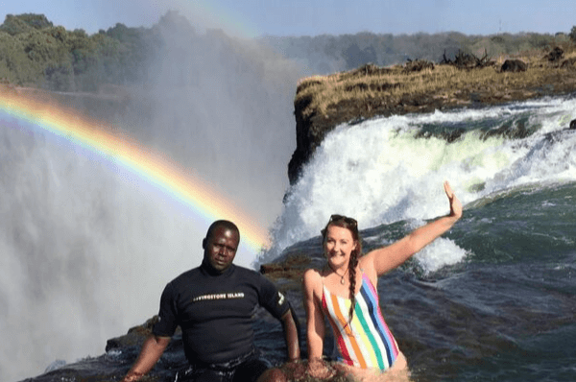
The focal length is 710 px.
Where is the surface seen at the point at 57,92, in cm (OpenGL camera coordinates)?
(-2148, 915, -6687)

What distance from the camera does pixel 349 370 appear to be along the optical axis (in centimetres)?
530

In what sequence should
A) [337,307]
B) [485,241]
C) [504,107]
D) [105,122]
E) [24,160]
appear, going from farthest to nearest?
[105,122] → [24,160] → [504,107] → [485,241] → [337,307]

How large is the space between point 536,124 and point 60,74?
69075mm

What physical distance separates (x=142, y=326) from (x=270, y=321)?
1647 millimetres

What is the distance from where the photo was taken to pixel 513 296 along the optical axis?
775 cm

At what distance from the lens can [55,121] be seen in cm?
3206

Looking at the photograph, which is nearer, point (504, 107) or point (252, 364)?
point (252, 364)

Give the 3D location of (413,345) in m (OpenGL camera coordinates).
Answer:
(1.14, -1.40, -6.46)

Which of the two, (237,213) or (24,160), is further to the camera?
(237,213)

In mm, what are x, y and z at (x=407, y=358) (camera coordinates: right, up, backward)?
(1023, -1434, -6085)

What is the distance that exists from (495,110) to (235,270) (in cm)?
1873

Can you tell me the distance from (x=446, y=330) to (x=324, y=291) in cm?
223

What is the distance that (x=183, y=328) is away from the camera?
539 cm

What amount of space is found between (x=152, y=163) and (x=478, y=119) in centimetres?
3391

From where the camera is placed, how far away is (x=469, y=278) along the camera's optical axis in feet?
28.8

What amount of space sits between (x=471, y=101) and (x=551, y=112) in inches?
267

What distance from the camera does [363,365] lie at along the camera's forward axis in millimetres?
5213

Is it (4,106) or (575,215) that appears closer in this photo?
(575,215)

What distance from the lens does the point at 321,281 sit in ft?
16.9

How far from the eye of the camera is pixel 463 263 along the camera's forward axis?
380 inches

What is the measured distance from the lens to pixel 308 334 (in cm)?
526

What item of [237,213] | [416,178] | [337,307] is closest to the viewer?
[337,307]
